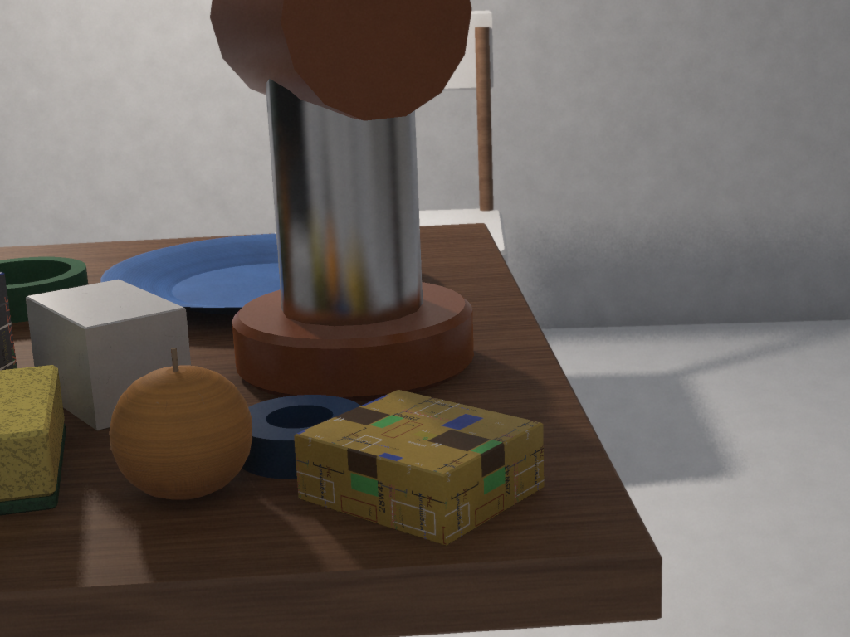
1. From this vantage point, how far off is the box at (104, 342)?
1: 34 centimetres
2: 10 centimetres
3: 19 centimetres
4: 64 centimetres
4
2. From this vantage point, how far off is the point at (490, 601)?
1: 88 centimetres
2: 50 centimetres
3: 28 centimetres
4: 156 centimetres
2
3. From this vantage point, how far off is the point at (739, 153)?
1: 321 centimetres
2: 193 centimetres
1
